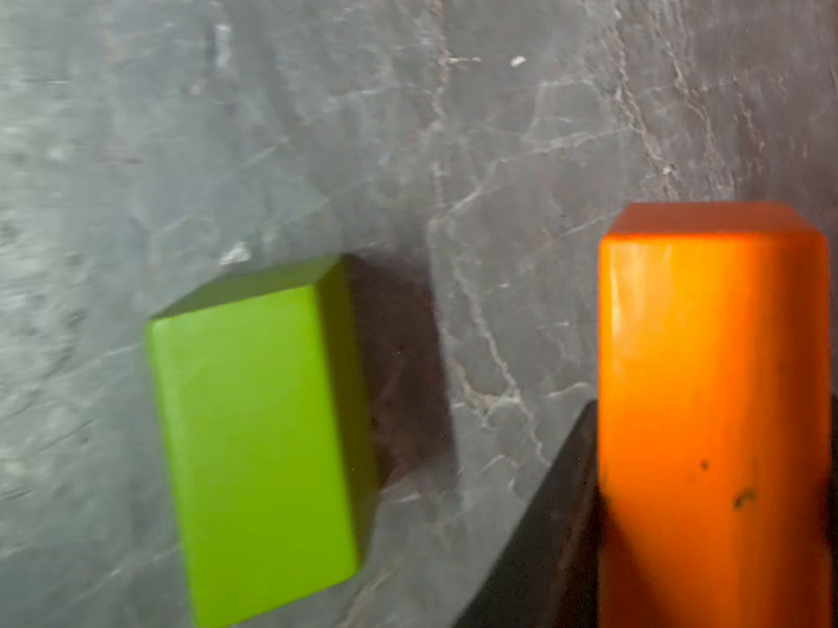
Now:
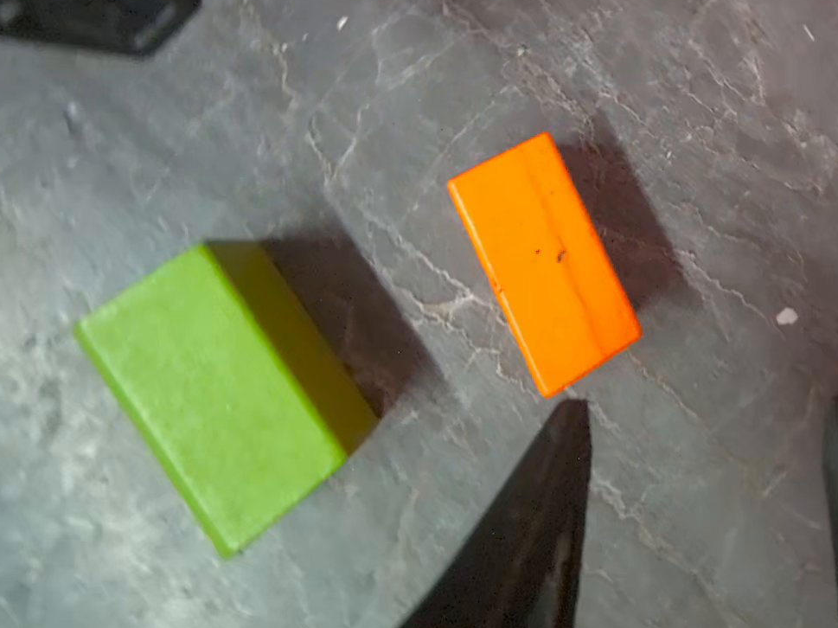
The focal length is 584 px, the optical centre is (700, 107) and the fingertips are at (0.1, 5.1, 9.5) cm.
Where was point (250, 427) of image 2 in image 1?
[279, 498]
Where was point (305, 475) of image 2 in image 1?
[321, 577]
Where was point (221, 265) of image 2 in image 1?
[321, 317]
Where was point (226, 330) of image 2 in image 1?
[298, 392]
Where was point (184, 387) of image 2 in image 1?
[233, 433]
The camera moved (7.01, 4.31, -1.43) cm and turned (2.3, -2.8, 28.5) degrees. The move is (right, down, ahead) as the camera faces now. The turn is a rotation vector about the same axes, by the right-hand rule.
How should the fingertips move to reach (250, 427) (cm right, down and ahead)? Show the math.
In image 1: (279, 498)
Lens distortion: small
Corrected for the turn = (279, 498) rotated by (-2.3, 2.8, -28.5) degrees = (548, 672)
Parallax in x = 548 - 250 = 298 px
Pixels from centre = 548 - 700 = -152 px
Depth = (focal length * move right - pixels from centre * move ahead) / parallax = (584 * 7.01 - (-152) * (-1.43)) / 298 = (4093.84 - 217.36) / 298 = 3876.48 / 298 = 13.0 cm
Right of the camera ≈ -10.1 cm
Down from the camera ≈ 6.7 cm
Offset = (right, down, depth) - fingertips = (-10.1, 6.7, 13.0) - (0.1, 5.1, 9.5) = (-10.2, 1.6, 3.5) cm
Between the fingers? no
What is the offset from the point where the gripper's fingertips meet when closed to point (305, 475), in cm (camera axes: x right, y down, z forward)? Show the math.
In image 1: (321, 577)
Lens distortion: small
Corrected for the turn = (321, 577) rotated by (-2.3, 2.8, -28.5) degrees = (623, 728)
Parallax in x = 623 - 305 = 318 px
Pixels from centre = 623 - 700 = -77 px
Depth = (focal length * move right - pixels from centre * move ahead) / parallax = (584 * 7.01 - (-77) * (-1.43)) / 318 = (4093.84 - 110.11) / 318 = 3983.73 / 318 = 12.5 cm
Right of the camera ≈ -8.5 cm
Down from the camera ≈ 7.4 cm
Offset = (right, down, depth) - fingertips = (-8.5, 7.4, 12.5) - (0.1, 5.1, 9.5) = (-8.6, 2.3, 3.0) cm
Between the fingers? no
